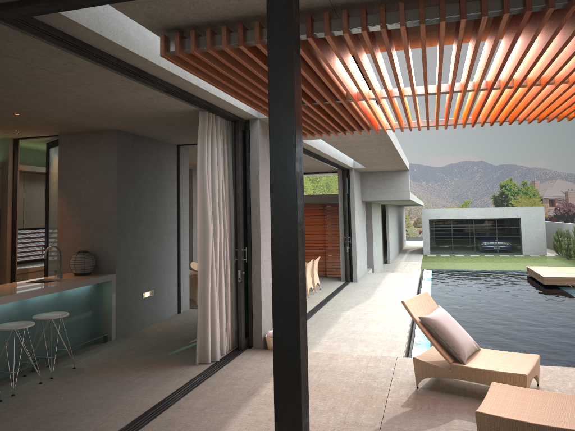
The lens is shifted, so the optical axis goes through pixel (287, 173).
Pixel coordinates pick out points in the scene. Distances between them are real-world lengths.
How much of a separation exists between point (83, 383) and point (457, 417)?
12.0 ft

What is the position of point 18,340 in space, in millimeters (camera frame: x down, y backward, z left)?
(1847, -5502, 2986)

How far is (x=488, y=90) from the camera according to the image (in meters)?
4.47

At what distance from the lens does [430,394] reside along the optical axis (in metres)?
4.64

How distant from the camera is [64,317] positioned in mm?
6208

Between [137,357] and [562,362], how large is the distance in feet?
17.9

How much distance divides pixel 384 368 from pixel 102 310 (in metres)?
3.92

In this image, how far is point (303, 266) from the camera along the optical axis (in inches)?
86.8

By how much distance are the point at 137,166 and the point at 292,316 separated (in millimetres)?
5993

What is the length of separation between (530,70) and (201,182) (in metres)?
3.64

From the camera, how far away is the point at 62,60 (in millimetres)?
3966

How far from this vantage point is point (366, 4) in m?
3.02

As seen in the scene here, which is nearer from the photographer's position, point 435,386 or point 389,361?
point 435,386

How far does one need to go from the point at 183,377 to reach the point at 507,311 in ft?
23.4

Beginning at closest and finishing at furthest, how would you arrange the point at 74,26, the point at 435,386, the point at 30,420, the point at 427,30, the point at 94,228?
the point at 74,26
the point at 427,30
the point at 30,420
the point at 435,386
the point at 94,228

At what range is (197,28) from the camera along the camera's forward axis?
11.0 feet

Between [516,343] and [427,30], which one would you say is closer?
[427,30]

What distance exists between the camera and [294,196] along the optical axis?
7.07 feet

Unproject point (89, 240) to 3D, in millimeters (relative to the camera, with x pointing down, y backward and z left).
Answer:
(957, -7129, 2852)

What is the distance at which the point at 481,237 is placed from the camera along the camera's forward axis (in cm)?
2943

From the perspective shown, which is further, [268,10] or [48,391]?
[48,391]

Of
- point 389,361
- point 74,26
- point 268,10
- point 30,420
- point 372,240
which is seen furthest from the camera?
point 372,240

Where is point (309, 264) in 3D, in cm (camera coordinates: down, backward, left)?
(216, -1183, -53)
